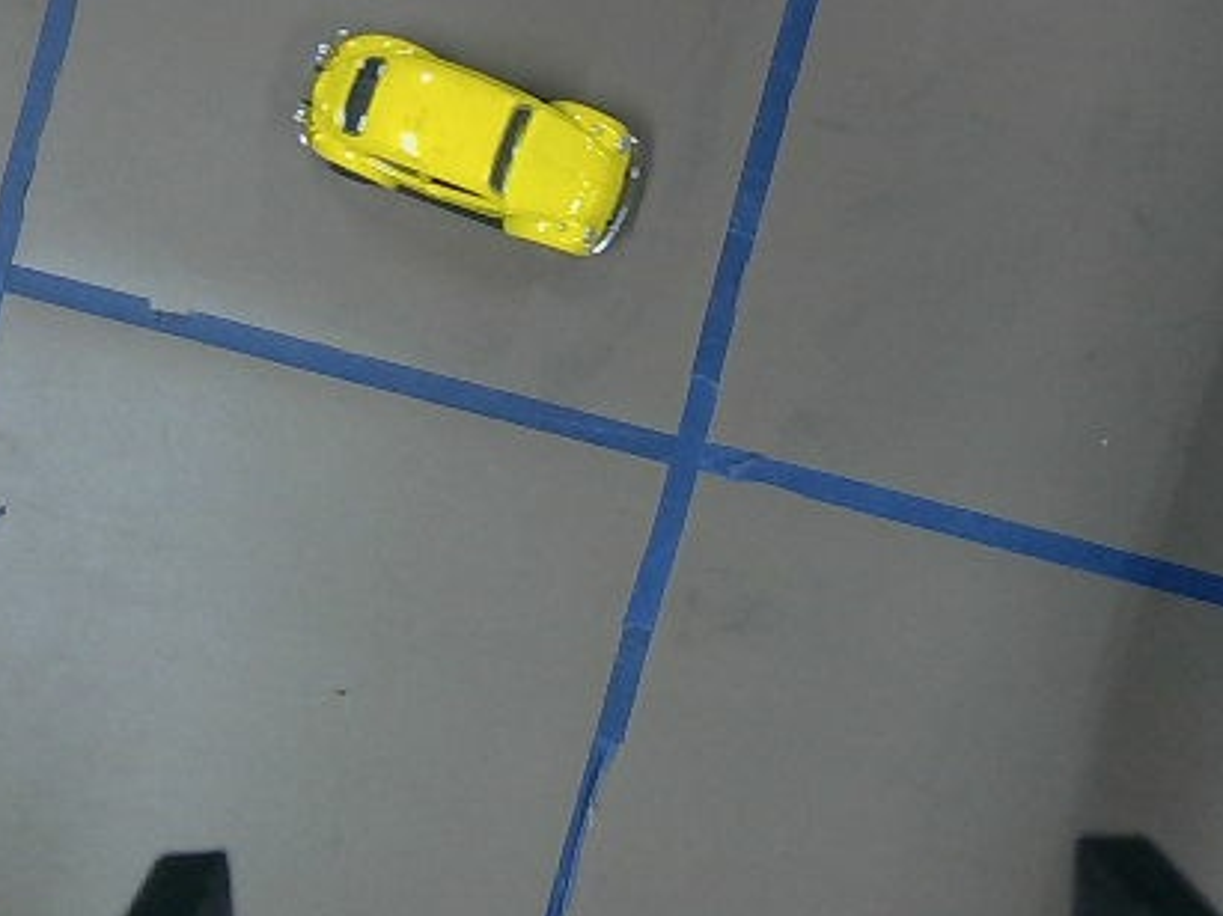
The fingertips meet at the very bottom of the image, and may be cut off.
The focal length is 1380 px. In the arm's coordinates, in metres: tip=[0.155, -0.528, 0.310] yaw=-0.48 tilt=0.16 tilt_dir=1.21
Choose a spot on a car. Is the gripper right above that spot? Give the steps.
Car: pixel (400, 120)
Where the gripper would land: (600, 586)
Error right in the picture ≈ -0.062 m
Error up in the picture ≈ 0.156 m
Picture right, in the arm's axes = (cos(yaw), sin(yaw)) = (cos(-0.48), sin(-0.48)) = (0.887, -0.462)
Picture up, in the arm's axes = (-sin(yaw), cos(yaw)) = (0.462, 0.887)
Move = error right × picture right + error up × picture up = -0.062 × (0.887, -0.462) + 0.156 × (0.462, 0.887) = (0.017, 0.167) m
Target = tip + move = (0.155, -0.528) + (0.017, 0.167) = (0.172, -0.361) m
Length of the move = √(0.017² + 0.167²) = 0.168 m
Lined up (within 0.02 m)? 0.168 ≥ 0.02, so no
